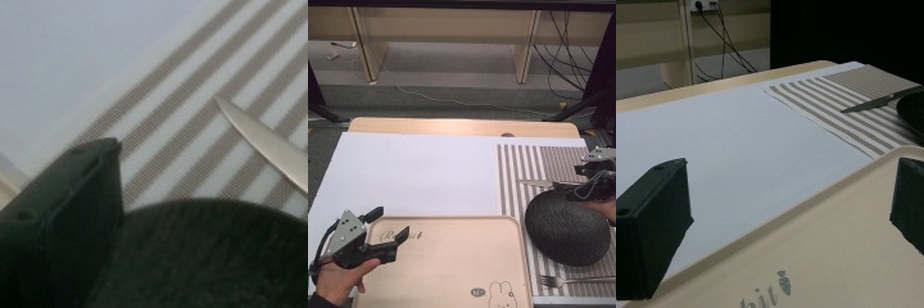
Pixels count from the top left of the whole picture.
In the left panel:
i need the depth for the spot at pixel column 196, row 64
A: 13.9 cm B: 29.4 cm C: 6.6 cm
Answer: B: 29.4 cm
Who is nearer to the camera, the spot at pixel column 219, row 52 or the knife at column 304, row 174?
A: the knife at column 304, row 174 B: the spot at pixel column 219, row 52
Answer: A: the knife at column 304, row 174
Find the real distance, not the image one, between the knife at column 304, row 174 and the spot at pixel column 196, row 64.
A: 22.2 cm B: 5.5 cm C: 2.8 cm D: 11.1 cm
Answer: D: 11.1 cm
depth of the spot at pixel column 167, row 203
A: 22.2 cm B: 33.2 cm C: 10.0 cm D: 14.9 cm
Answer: A: 22.2 cm
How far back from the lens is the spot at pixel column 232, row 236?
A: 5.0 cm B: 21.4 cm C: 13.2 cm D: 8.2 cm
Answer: B: 21.4 cm
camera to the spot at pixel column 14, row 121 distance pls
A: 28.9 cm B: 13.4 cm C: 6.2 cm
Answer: A: 28.9 cm
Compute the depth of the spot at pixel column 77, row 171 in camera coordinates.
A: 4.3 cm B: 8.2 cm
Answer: B: 8.2 cm
